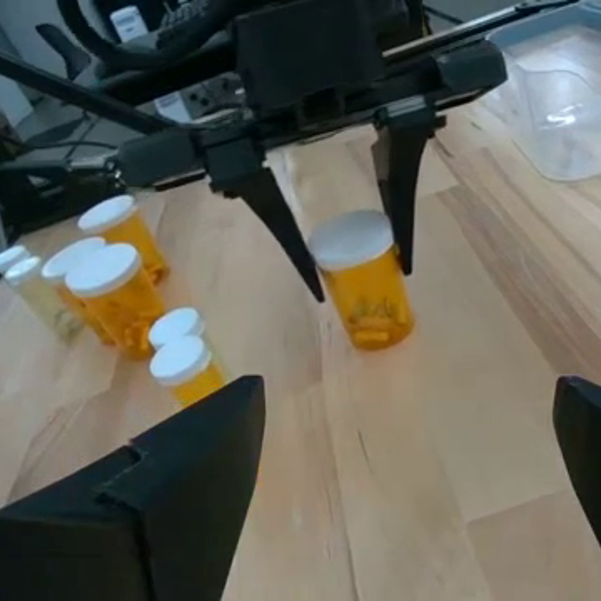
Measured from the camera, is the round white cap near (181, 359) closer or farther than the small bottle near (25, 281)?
closer
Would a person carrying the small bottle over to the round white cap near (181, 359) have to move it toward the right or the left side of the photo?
right
